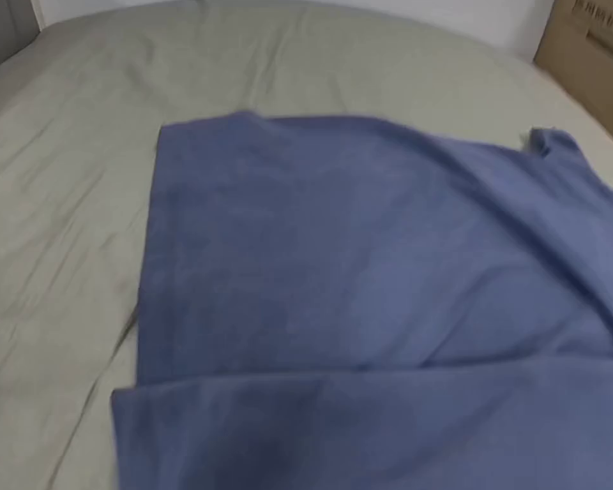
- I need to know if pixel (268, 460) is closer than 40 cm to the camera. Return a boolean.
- True
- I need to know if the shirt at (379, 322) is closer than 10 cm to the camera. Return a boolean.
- False
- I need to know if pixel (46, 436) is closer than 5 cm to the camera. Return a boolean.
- False
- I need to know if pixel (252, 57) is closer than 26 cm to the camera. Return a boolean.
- False
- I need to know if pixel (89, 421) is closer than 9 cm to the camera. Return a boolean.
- False
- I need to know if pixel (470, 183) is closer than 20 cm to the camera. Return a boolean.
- False
